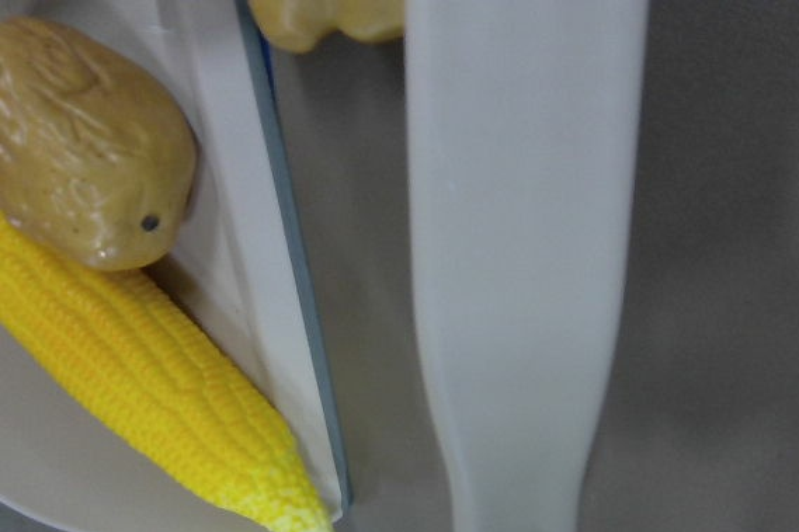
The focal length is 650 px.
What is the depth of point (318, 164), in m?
0.209
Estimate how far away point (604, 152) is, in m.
0.093
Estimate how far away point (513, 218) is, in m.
0.095
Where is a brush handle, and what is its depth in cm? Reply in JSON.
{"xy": [525, 84], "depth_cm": 8.9}
